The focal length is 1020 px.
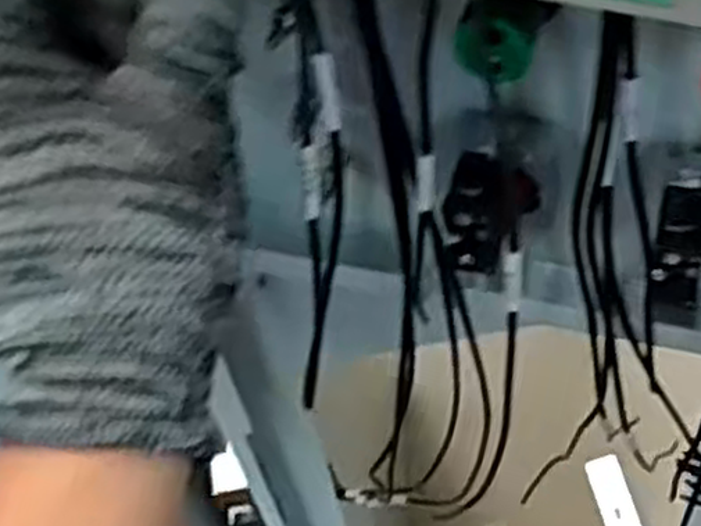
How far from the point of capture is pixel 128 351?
24.3cm

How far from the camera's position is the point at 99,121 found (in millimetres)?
239

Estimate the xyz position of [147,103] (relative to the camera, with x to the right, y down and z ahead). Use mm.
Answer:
(-42, -34, 245)

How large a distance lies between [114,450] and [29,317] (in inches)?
1.35

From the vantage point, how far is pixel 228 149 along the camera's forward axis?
10.10 inches

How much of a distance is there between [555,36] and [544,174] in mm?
44

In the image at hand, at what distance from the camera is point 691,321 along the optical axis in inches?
14.20

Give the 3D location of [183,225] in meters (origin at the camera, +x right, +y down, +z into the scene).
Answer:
(-0.035, -0.007, 0.244)

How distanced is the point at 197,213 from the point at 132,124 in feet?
0.075

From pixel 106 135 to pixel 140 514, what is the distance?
8.6 centimetres

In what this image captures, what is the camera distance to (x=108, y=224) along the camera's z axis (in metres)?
0.236

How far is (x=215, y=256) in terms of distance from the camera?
0.249m

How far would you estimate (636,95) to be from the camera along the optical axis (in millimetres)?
304

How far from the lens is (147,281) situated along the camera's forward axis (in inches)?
9.48

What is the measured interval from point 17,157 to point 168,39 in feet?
0.141

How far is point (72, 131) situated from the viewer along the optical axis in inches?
9.34

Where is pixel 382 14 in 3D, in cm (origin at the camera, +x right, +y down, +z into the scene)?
(1.1, -6.9, 30.0)
